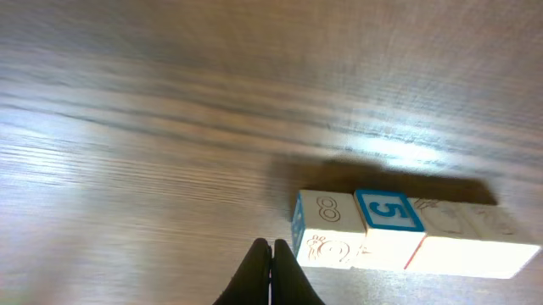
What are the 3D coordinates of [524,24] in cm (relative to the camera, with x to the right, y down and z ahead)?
(10.5, -5.2, 11.3)

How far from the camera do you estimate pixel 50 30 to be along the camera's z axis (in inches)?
4.47

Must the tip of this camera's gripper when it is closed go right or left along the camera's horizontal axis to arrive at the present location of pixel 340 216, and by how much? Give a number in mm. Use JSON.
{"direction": "right", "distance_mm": 37}

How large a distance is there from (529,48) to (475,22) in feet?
0.095

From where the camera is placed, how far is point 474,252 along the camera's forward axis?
14.2 centimetres

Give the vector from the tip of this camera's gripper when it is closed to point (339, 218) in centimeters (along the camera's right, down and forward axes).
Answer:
(3.6, -0.1, 4.6)

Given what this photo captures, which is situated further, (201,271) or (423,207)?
(201,271)

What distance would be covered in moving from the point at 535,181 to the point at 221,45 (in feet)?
0.620

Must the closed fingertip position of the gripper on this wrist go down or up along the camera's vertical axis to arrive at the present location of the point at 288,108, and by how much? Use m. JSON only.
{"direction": "up", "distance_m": 0.056}

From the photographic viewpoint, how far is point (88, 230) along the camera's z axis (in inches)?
7.04

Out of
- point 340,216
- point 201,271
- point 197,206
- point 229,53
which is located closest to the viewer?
point 229,53

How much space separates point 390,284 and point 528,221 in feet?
0.325

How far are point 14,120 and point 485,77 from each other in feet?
0.744

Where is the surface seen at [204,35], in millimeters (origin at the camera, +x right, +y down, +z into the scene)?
(-27, -49, 115)

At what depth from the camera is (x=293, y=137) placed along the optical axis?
5.56 inches

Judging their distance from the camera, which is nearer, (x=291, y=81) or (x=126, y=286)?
(x=291, y=81)

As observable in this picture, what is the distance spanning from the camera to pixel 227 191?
16.0cm

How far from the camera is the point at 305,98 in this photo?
0.130 m

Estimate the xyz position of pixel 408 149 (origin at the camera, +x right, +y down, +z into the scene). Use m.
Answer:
(0.074, -0.001, 0.145)

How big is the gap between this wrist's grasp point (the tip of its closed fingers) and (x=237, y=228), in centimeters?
8.6

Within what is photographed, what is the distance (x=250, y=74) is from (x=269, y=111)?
0.020 metres

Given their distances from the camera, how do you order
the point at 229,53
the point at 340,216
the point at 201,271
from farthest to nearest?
the point at 201,271
the point at 340,216
the point at 229,53

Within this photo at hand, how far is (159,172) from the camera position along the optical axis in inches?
6.03

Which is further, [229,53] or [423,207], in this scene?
[423,207]

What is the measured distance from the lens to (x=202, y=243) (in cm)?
18.5

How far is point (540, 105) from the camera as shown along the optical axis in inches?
5.19

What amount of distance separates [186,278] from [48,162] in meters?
0.121
